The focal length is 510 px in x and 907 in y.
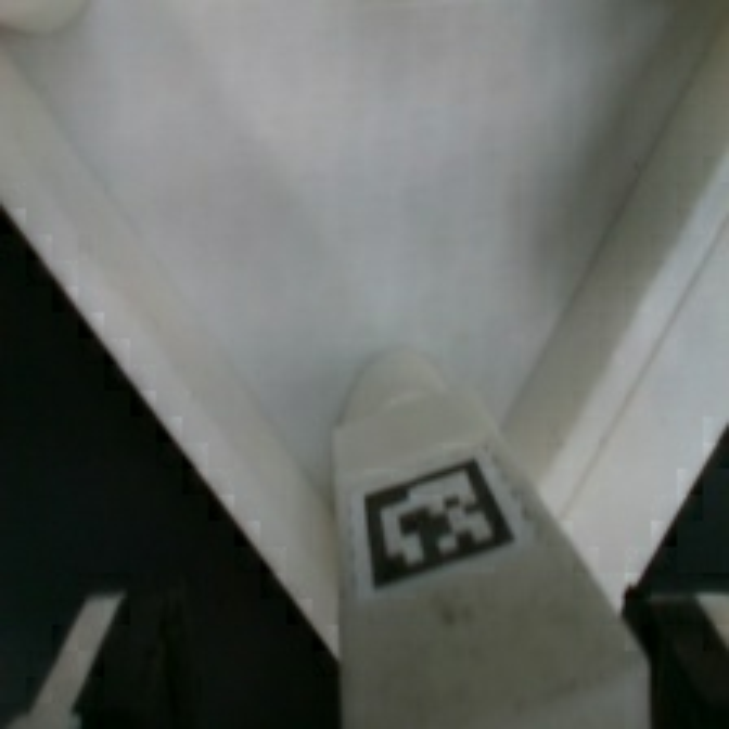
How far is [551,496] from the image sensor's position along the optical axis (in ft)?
0.402

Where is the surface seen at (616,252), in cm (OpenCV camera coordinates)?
(6.3, -1.5, 13.1)

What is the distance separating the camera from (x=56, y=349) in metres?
0.132

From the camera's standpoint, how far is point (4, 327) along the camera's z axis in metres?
0.131

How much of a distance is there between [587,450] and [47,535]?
5.50 inches

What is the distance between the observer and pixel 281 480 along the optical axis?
0.129m

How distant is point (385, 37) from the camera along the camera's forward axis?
13.0cm

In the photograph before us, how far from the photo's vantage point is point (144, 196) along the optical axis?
130 millimetres

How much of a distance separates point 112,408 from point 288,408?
4.6 cm

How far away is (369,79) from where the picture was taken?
13.1 centimetres

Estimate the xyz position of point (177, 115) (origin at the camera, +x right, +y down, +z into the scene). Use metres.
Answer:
(-0.048, -0.034, 0.128)

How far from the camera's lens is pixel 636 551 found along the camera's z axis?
0.123 meters

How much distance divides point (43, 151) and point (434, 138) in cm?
9.1

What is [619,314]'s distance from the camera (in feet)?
0.395

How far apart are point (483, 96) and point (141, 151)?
0.285 ft

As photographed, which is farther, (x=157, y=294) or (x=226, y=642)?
(x=226, y=642)

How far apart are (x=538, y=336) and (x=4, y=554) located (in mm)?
149

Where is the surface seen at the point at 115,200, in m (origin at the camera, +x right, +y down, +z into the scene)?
(-0.064, -0.022, 0.129)
